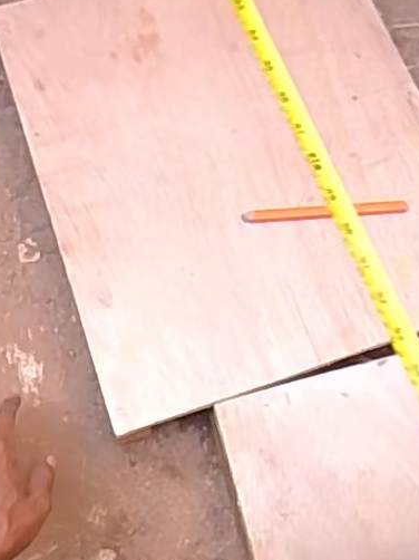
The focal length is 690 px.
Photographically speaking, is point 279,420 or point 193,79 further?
point 193,79

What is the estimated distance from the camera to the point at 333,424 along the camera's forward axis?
0.608m

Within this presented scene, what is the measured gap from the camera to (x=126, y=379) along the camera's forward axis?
61.0 cm

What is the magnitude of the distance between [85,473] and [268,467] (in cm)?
17.3

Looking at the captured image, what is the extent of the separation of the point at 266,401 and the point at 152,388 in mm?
102

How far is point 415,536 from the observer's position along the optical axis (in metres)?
0.569

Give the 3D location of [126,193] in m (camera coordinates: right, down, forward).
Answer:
(-0.081, -0.084, 0.681)

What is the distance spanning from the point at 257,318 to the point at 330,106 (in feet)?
0.824

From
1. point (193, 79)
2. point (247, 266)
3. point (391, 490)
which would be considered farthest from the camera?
point (193, 79)

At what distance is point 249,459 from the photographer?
1.951ft

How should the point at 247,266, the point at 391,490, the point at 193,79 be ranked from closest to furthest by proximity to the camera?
the point at 391,490 → the point at 247,266 → the point at 193,79

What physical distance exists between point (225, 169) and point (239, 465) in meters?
0.288

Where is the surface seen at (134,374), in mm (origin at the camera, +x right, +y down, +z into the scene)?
(-66, 83, 611)

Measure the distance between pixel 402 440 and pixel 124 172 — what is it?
0.366 m

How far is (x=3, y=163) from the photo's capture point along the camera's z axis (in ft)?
2.481

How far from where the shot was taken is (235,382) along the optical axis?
61.7cm

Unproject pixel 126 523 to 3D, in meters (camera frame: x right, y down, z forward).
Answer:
(-0.075, 0.221, 0.627)

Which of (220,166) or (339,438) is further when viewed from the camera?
(220,166)

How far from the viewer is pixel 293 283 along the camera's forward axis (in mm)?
649

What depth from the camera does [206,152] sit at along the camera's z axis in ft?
2.294

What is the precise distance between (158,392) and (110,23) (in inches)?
16.00

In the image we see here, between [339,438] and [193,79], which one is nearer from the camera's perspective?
[339,438]

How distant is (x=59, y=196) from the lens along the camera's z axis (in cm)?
67.7
